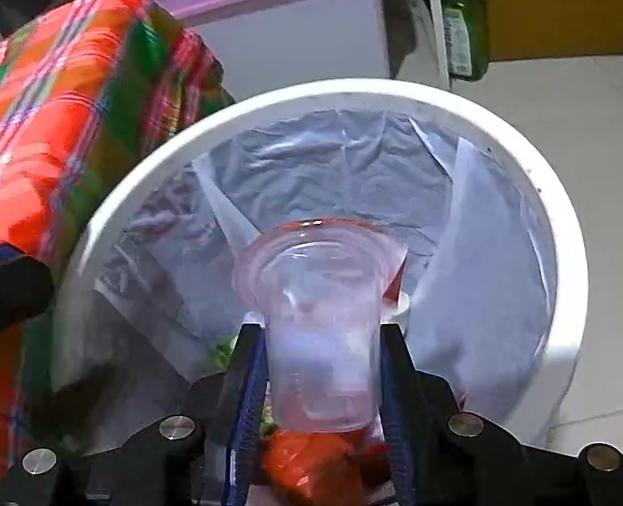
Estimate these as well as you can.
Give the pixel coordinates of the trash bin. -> (559, 247)
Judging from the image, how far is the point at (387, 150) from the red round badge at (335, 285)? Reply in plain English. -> The camera can't see the red round badge from here.
